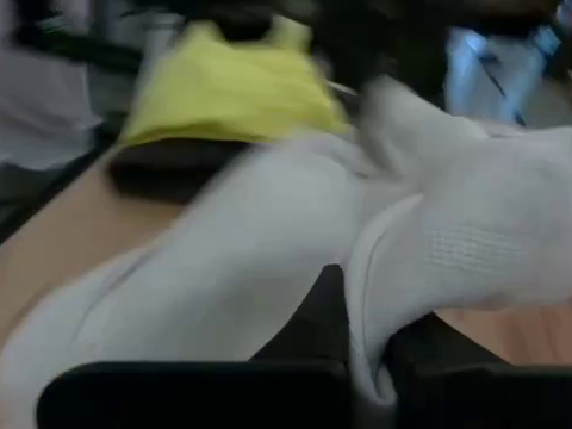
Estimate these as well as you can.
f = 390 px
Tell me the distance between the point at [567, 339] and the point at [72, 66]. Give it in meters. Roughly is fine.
0.75 meters
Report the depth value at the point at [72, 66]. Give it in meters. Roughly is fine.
Looks like 0.63 meters.
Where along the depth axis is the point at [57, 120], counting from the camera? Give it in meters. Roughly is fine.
Looks like 0.51 meters.
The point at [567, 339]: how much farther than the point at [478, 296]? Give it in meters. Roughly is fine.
by 0.26 meters
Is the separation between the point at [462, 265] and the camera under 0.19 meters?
Yes
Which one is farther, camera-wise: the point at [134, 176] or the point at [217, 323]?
The point at [134, 176] sits farther back.
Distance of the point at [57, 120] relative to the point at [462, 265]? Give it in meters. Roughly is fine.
Somewhere around 0.55 meters.
